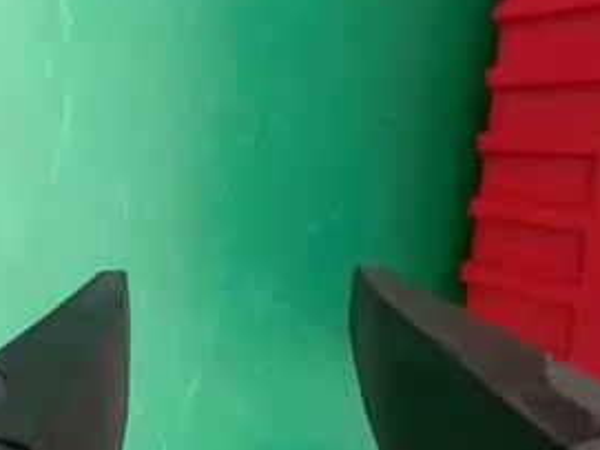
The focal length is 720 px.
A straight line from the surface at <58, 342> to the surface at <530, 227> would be 30.0 centimetres long.
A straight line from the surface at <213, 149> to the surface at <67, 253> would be 7.6 centimetres long.
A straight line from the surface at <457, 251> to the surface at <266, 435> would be 13.9 centimetres long.
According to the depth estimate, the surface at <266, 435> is 33.6 centimetres from the camera.
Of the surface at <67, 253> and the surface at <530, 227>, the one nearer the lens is the surface at <67, 253>.
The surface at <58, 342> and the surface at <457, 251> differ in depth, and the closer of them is the surface at <58, 342>.
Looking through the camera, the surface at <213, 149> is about 30.3 centimetres away.
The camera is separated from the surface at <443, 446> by 8.3 centimetres.
